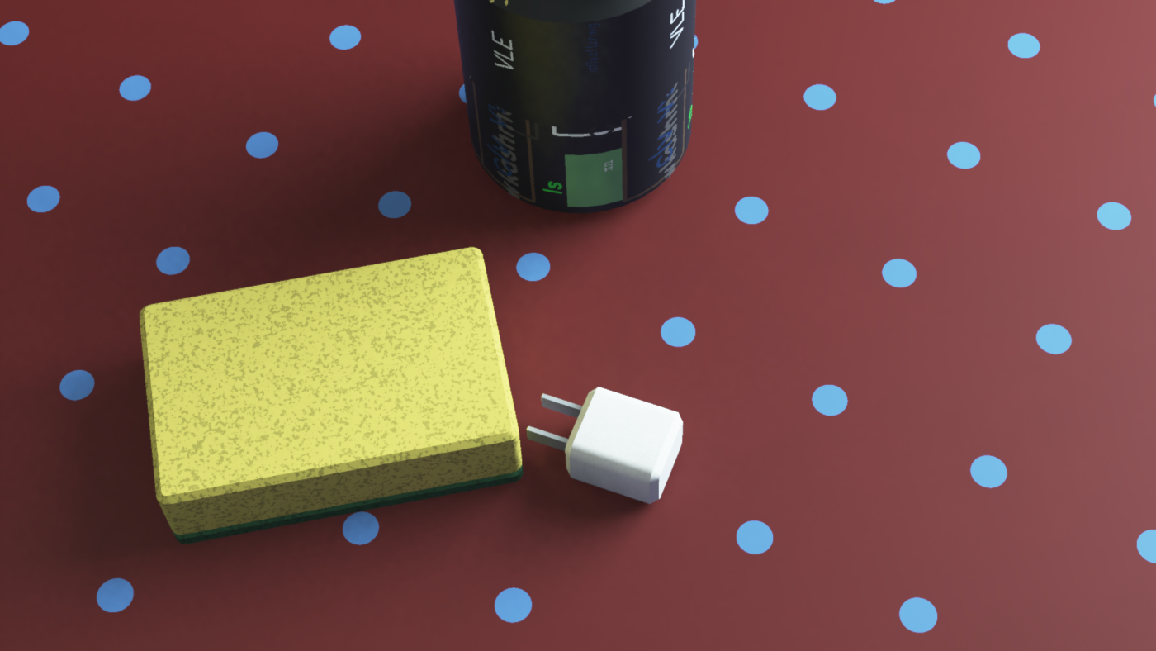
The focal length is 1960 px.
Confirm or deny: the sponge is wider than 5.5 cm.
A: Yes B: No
A

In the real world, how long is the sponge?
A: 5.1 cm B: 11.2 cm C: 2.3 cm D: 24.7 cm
B

